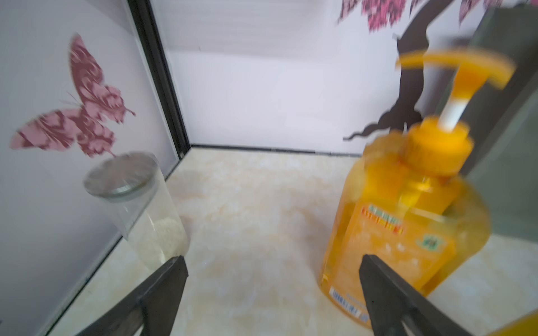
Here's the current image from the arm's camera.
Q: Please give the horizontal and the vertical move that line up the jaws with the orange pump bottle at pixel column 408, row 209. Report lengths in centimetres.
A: You'd go 9.3cm to the right and 0.3cm up.
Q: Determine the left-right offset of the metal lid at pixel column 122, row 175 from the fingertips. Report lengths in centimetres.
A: Best guess: 15.7cm to the left.
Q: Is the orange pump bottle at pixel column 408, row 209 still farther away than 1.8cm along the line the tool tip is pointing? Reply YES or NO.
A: YES
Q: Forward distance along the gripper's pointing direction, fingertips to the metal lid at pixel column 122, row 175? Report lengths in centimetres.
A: Estimated 10.9cm.
